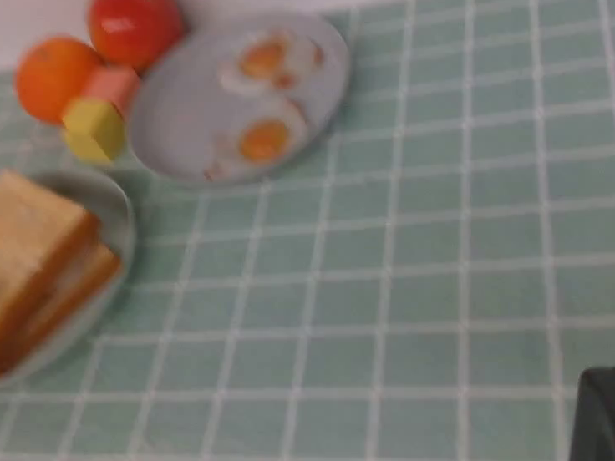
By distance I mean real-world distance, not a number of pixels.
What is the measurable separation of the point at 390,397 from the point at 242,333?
0.109 metres

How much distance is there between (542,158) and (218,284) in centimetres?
22.7

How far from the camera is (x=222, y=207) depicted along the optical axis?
1.808 feet

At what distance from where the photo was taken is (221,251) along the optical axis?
0.525 meters

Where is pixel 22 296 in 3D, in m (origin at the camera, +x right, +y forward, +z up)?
(-0.183, 0.493, -0.042)

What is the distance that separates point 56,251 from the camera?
19.68 inches

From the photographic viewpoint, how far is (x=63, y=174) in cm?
60.9

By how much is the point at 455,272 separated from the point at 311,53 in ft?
0.828

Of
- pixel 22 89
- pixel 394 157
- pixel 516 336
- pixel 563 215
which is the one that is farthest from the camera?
pixel 22 89

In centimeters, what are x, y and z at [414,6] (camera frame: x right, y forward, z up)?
(8.8, 62.4, 18.4)

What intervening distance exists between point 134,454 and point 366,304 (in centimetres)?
16.2

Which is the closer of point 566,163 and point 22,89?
point 566,163

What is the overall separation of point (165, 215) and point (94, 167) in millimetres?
104

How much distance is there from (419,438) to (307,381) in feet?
0.249

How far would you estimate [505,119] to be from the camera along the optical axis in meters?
0.515

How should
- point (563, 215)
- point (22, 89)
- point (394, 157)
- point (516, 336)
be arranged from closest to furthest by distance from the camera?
point (516, 336) → point (563, 215) → point (394, 157) → point (22, 89)

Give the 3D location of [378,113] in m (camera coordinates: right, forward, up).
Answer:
(0.053, 0.558, 0.086)

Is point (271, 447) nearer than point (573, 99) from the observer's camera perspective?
Yes

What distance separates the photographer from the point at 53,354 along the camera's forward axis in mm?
507

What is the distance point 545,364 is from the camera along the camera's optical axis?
39.5 cm

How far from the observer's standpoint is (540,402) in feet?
1.257

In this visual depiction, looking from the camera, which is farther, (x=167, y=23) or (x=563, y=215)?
(x=167, y=23)

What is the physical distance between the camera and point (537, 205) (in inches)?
18.12
